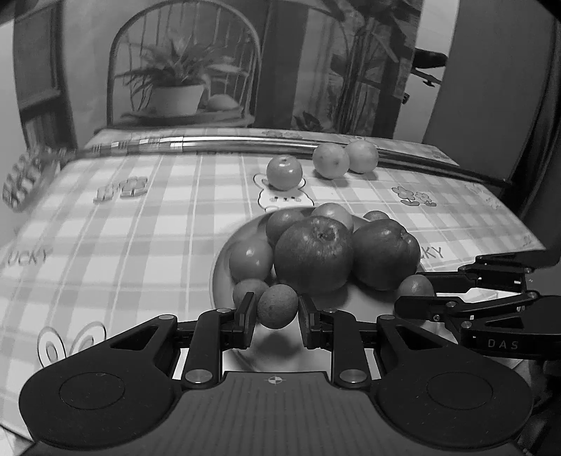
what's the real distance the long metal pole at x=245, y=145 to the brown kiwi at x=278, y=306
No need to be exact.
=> Somewhere around 332 mm.
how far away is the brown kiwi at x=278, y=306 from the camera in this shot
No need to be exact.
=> 131 mm from the camera.
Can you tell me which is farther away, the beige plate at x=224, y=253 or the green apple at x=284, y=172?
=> Probably the green apple.
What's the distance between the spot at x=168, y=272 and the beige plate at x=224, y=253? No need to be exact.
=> I'd say 59 mm.
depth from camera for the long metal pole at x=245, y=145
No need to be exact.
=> The depth is 404 mm.
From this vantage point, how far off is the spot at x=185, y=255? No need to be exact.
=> 234 mm, roughly.
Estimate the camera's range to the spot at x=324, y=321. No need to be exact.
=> Approximately 105 mm.
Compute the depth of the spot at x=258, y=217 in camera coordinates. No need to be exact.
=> Close to 246 mm.
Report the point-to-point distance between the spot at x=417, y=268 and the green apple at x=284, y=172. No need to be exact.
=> ~192 mm
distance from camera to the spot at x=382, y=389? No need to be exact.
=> I'd say 52 mm.
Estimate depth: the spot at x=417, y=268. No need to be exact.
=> That's 206 mm.
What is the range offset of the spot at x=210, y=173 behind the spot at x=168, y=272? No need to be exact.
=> Roughly 137 mm.
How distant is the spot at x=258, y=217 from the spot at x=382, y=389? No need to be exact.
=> Just about 207 mm.
